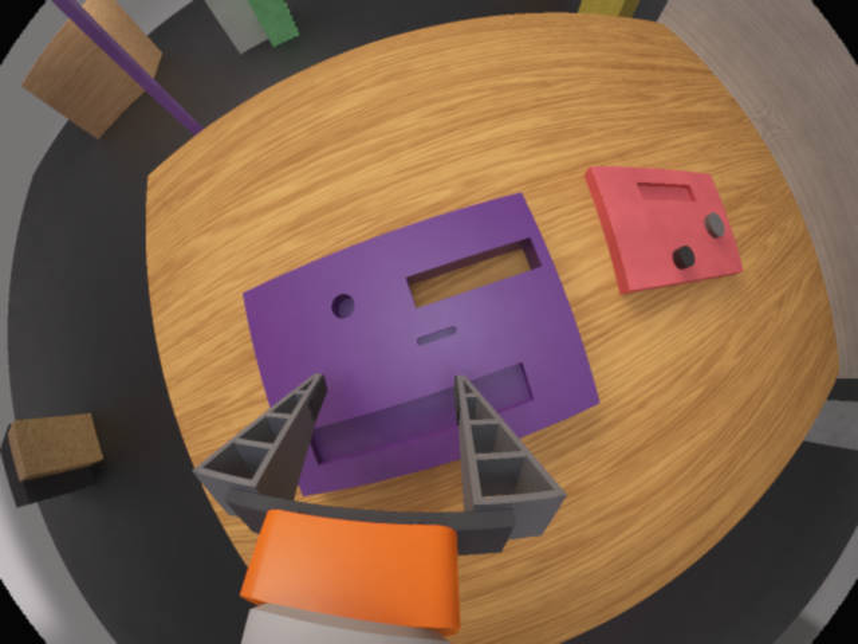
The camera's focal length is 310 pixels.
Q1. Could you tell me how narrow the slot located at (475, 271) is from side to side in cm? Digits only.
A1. 1.8

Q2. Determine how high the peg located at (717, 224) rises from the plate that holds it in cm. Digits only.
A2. 0.7

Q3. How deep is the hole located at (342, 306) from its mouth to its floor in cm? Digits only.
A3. 1.3

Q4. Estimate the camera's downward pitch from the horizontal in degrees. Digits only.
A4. 83

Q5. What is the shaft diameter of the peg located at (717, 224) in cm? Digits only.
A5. 2.1

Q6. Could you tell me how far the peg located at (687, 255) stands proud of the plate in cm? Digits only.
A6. 1.0

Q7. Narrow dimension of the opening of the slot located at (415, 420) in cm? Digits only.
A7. 2.2

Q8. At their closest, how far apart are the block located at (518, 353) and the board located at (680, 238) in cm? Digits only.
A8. 4.8

